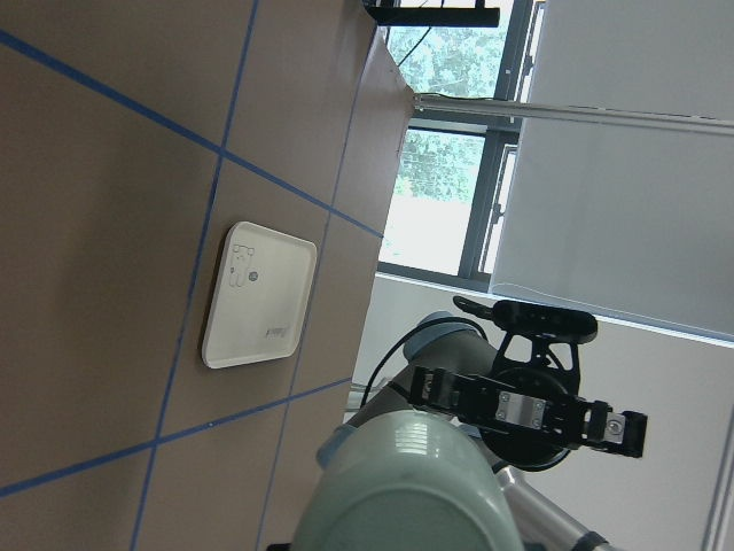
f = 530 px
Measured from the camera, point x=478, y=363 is 54.3 centimetres away.
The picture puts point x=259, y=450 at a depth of 100.1 centimetres.
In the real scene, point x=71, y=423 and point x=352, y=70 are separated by 79.3 centimetres, point to point.
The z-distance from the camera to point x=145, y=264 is 61.8 centimetres.
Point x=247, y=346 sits 87.3 centimetres from the camera.
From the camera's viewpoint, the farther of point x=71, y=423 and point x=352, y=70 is point x=352, y=70.
